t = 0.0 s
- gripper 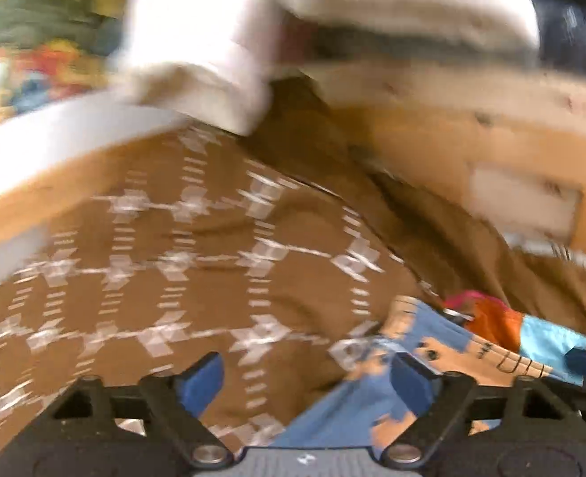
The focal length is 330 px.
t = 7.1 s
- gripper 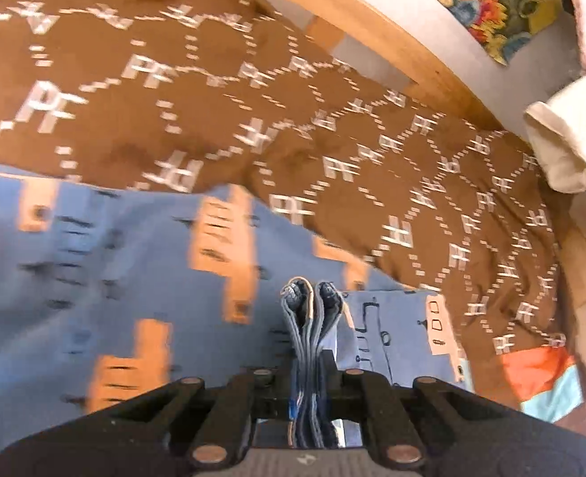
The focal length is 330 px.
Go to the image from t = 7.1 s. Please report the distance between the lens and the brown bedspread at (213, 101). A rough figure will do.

It's roughly 0.23 meters from the lens.

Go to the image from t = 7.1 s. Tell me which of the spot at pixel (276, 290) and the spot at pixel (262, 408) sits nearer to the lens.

The spot at pixel (262, 408) is the nearer one.

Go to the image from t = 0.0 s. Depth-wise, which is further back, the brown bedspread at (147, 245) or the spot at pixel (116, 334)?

The brown bedspread at (147, 245) is the more distant one.

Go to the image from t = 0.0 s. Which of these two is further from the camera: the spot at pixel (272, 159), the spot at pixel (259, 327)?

The spot at pixel (272, 159) is the farther one.

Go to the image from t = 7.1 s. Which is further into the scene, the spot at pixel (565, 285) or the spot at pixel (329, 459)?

The spot at pixel (565, 285), it's more distant.

